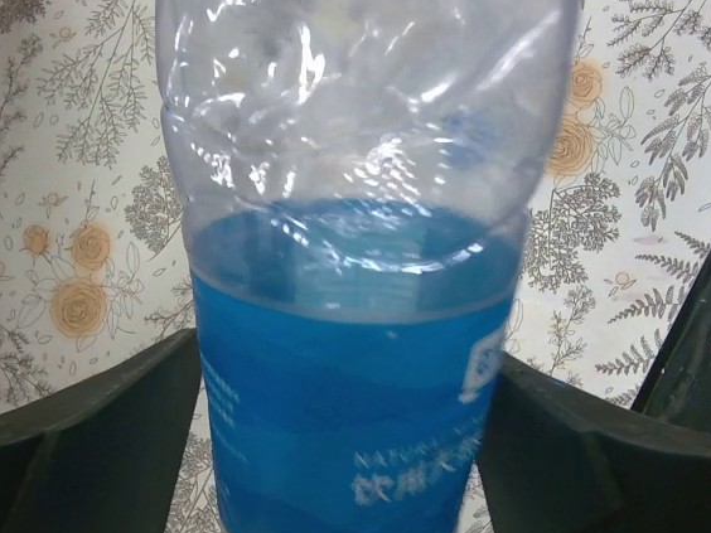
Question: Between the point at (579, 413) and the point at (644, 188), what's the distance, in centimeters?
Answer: approximately 26.9 cm

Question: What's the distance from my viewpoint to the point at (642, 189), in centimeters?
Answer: approximately 31.2 cm

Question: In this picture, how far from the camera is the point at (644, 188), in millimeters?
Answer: approximately 312 mm

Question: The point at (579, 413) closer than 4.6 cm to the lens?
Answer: nope

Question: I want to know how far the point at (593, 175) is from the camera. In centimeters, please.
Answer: approximately 31.3 cm

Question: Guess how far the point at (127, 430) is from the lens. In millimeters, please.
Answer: approximately 99 mm

